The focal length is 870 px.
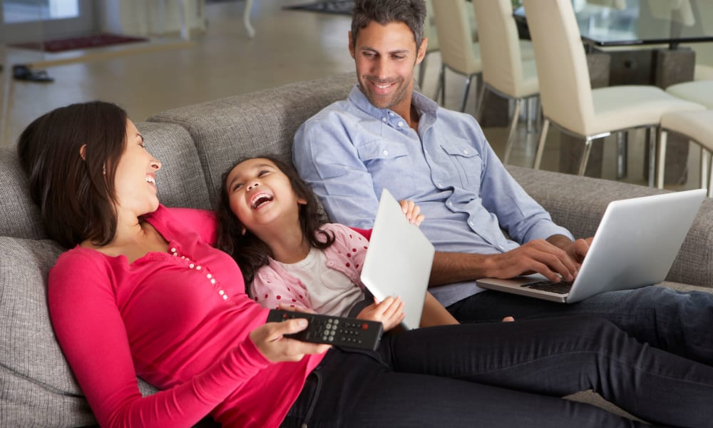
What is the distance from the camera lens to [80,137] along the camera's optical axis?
1602 mm

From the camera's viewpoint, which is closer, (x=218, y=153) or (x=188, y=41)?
(x=218, y=153)

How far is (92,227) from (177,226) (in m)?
0.19

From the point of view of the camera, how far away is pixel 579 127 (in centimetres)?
330

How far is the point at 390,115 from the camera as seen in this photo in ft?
7.01

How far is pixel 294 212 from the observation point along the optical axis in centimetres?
184

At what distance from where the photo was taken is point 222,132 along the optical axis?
2.03 meters

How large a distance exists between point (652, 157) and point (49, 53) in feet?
16.7

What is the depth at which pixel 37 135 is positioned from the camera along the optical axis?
162 cm

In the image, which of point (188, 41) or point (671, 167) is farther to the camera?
point (188, 41)

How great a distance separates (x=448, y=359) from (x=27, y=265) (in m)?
0.75

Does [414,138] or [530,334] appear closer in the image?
[530,334]

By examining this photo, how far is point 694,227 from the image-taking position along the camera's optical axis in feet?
6.75

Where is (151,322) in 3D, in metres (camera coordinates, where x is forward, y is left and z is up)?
(1.49, 0.35, -0.19)

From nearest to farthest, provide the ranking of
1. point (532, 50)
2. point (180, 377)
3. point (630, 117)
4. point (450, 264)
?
point (180, 377) → point (450, 264) → point (630, 117) → point (532, 50)

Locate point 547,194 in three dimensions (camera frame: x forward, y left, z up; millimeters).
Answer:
(2307, -503, 52)

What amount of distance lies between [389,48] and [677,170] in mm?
2168

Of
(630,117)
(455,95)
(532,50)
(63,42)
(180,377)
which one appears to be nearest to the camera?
(180,377)

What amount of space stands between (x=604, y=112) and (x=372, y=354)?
2.05 m

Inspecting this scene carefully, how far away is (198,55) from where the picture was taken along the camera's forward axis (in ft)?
23.1

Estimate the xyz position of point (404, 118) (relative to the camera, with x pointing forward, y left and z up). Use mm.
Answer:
(2201, -121, 241)

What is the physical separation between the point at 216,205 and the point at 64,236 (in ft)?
1.49

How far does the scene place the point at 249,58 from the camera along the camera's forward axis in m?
6.84
